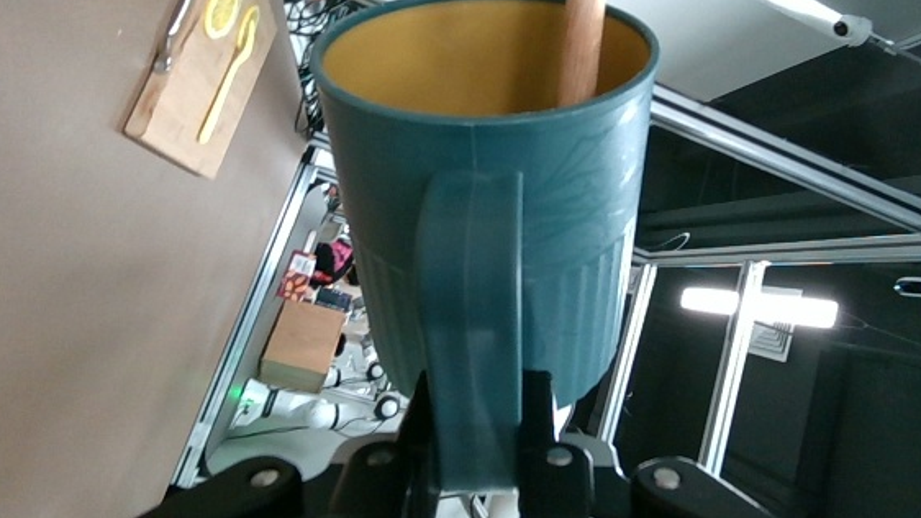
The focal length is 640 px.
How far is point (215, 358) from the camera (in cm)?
165.8
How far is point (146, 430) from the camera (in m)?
1.130
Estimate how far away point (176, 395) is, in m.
1.300
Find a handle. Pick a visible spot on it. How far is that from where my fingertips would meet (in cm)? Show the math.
Where the fingertips would meet: pixel (484, 404), depth ≈ 16.4 cm
Handle: pixel (471, 210), depth ≈ 10.3 cm
Ahead = object depth - fingertip depth = 10.3 - 16.4 = -6.1 cm
Right of the fingertips ≈ 0.2 cm
Down from the fingertips ≈ -5.5 cm
Total distance = √(ahead² + right² + down²) = √((-6.1)² + 0.2² + (-5.5)²) = 8.2 cm
